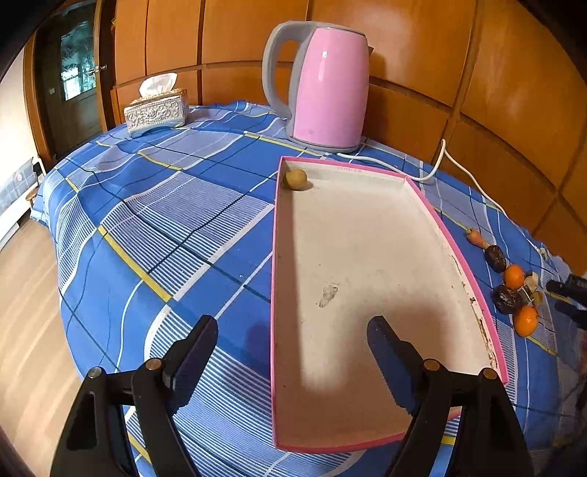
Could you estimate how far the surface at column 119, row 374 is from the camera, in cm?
Close to 6.0 centimeters.
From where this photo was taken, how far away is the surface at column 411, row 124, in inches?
The surface at column 411, row 124 sits about 16.0 inches away.
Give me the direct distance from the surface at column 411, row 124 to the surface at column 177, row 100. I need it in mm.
About 573 millimeters, straight-line.
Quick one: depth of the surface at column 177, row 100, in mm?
Depth: 413 millimeters.
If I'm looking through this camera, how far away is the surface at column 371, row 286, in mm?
Approximately 187 millimeters.
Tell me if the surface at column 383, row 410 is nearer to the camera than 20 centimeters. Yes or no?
Yes
